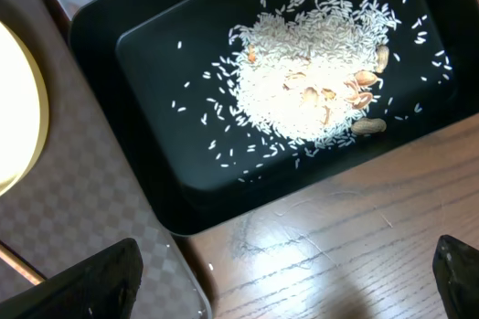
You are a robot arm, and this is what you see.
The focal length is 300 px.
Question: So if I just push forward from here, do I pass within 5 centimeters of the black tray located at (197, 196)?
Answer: no

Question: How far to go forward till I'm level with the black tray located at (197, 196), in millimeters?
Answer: Approximately 155 millimeters.

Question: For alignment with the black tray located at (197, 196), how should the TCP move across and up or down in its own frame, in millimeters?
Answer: Left by 76 millimeters; down by 73 millimeters.

